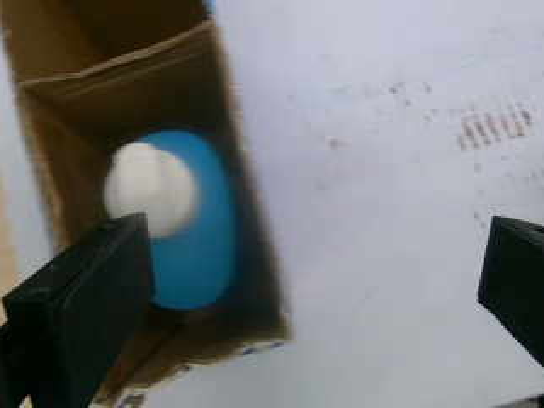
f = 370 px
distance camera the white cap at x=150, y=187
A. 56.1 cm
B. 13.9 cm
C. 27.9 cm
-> B
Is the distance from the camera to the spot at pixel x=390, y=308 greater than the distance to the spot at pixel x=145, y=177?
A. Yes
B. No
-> A
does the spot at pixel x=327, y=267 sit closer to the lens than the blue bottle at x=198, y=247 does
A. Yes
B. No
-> B
